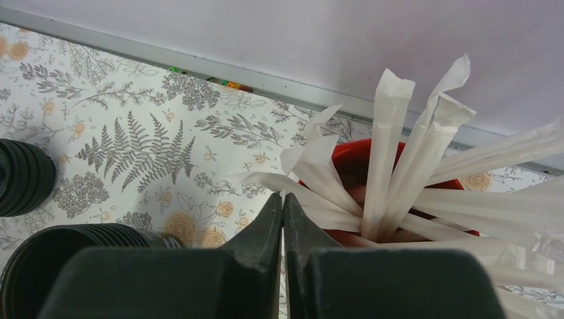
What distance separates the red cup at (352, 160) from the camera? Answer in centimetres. about 19.4 centimetres
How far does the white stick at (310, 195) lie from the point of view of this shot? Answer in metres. about 0.171 metres
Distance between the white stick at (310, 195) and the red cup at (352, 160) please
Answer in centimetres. about 4.4 centimetres
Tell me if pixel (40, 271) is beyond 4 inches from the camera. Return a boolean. true
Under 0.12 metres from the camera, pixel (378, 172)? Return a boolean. false
